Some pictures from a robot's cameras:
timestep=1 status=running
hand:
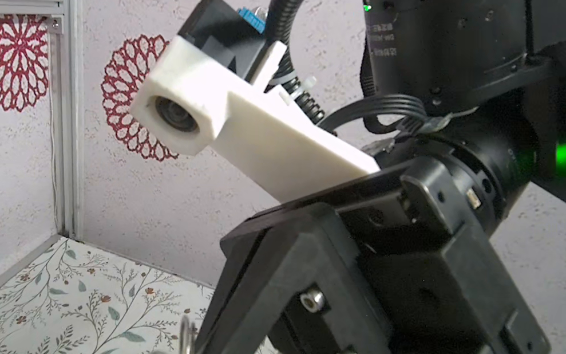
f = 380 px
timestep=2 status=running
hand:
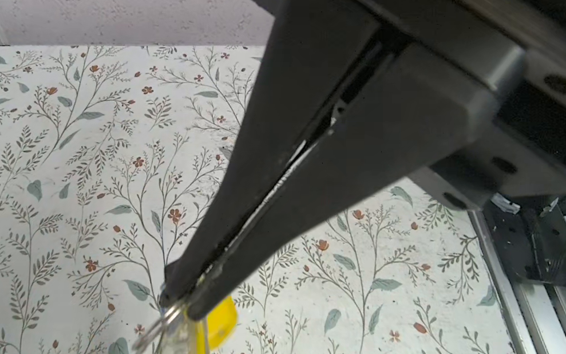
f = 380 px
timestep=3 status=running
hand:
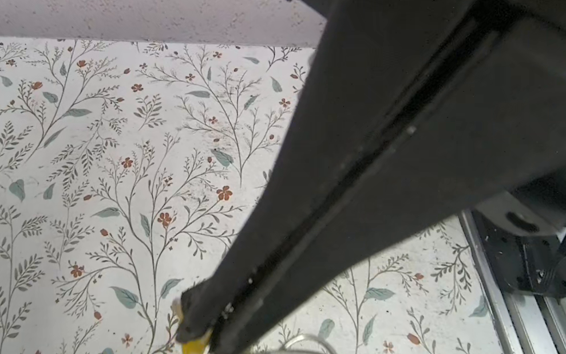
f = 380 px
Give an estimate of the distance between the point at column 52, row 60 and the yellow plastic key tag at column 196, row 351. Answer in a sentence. The point at column 52, row 60 and the yellow plastic key tag at column 196, row 351 sit about 0.587 meters from each other.
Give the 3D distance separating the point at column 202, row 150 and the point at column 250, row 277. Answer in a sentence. The 3D distance between the point at column 202, row 150 and the point at column 250, row 277 comes to 0.411 meters.
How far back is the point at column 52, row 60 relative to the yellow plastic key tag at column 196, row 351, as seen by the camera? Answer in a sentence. Taking the yellow plastic key tag at column 196, row 351 as the reference, the point at column 52, row 60 is farther away by 0.438 meters.
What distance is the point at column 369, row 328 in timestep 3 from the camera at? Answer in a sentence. The depth at the point at column 369, row 328 in timestep 3 is 0.395 meters.
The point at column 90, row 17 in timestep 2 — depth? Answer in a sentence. The distance between the camera and the point at column 90, row 17 in timestep 2 comes out to 0.620 meters.
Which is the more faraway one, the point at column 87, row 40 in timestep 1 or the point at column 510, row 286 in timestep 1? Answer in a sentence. Between the point at column 510, row 286 in timestep 1 and the point at column 87, row 40 in timestep 1, the one that lies farther from the camera is the point at column 87, row 40 in timestep 1.
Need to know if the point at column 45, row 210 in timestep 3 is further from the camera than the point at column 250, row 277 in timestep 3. Yes
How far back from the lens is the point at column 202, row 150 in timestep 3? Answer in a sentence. Relative to the camera, the point at column 202, row 150 in timestep 3 sits at a depth of 0.477 meters.
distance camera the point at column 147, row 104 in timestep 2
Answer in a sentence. The photo places the point at column 147, row 104 in timestep 2 at a depth of 0.527 meters.
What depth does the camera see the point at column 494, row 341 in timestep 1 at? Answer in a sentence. The depth at the point at column 494, row 341 in timestep 1 is 0.127 meters.
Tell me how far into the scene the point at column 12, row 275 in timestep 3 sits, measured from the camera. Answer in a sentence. From where the picture was taken, the point at column 12, row 275 in timestep 3 is about 0.345 meters away.
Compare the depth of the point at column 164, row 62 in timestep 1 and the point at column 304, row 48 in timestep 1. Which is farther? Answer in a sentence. Depth comparison of the point at column 164, row 62 in timestep 1 and the point at column 304, row 48 in timestep 1: the farther is the point at column 304, row 48 in timestep 1.
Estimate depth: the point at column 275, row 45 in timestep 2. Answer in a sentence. The point at column 275, row 45 in timestep 2 has a depth from the camera of 0.086 meters.
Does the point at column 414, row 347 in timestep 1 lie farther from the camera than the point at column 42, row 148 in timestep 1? No
